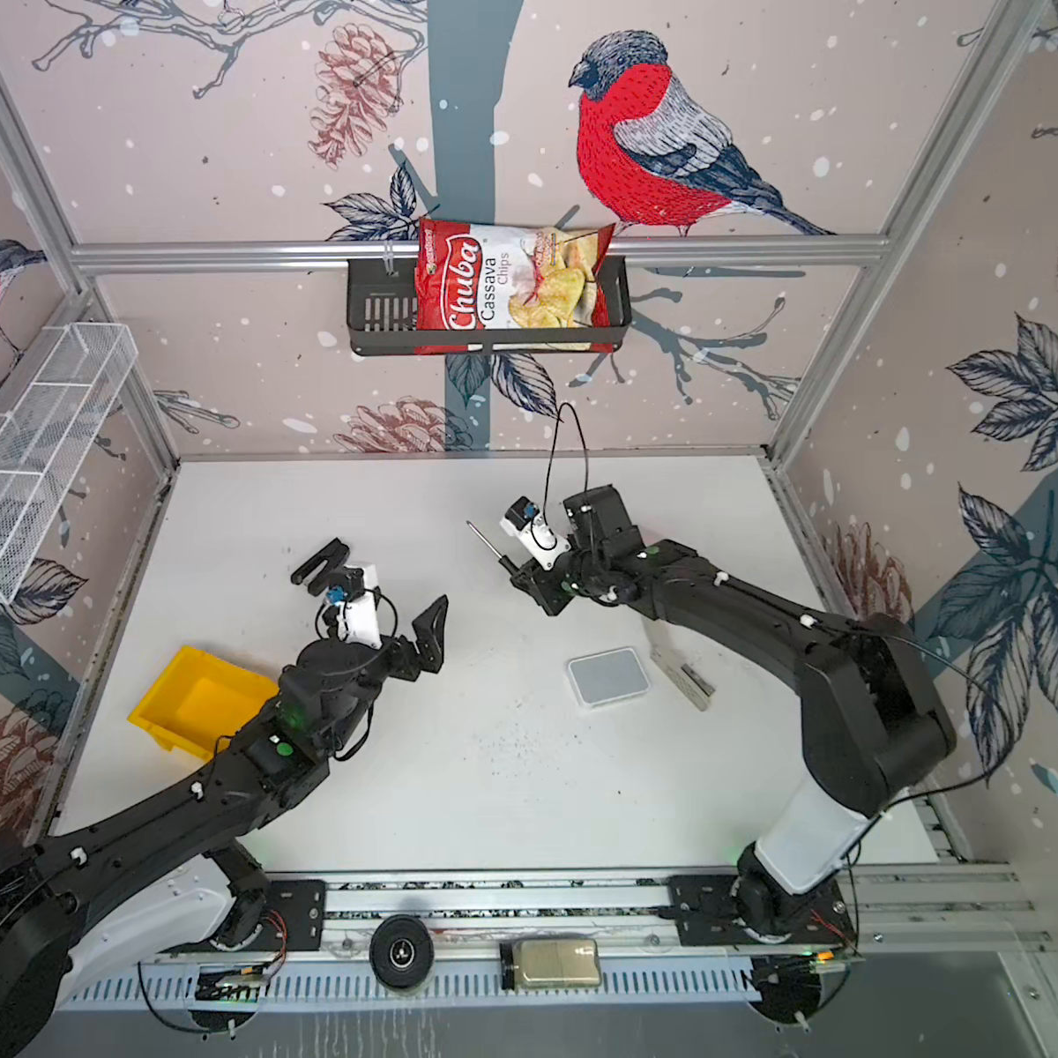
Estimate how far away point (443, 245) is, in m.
0.874
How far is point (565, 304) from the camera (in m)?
0.895
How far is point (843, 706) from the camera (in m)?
0.468
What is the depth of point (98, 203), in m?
0.912
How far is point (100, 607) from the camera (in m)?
1.064
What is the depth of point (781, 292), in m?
1.025
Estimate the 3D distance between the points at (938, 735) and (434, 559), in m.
0.714
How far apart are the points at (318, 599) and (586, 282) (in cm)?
62.2
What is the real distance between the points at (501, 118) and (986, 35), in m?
0.570
